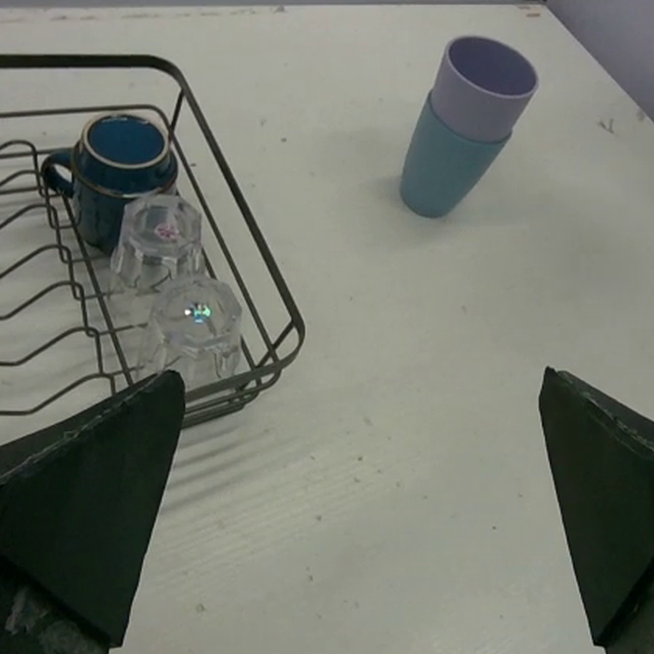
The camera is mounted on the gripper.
Question: The tall lavender tumbler — real length in millimeters? No need to be exact.
Answer: 160 millimeters

Question: Estimate depth: the blue cup at [122, 162]. Answer in millimeters. No need to be exact.
Answer: 364 millimeters

Question: What does the tall lavender tumbler measure across in millimeters? No need to be exact.
Answer: 73 millimeters

